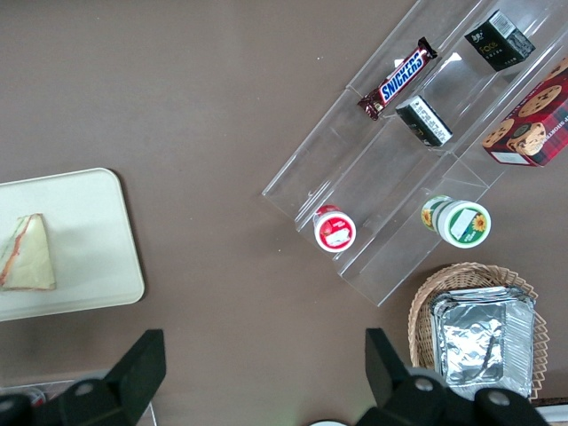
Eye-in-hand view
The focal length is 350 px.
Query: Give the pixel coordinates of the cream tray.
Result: (90,240)
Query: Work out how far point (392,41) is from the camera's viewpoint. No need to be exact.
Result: 22 inches
